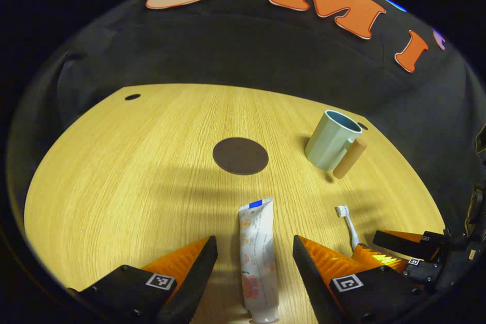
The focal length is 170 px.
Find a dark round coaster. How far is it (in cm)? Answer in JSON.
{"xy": [239, 156], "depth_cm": 27.4}
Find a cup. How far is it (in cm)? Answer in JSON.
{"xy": [333, 139], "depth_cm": 24.8}
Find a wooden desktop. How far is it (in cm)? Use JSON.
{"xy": [132, 176], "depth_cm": 19.8}
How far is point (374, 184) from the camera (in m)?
0.31
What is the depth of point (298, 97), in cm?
57.6
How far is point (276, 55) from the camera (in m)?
0.42
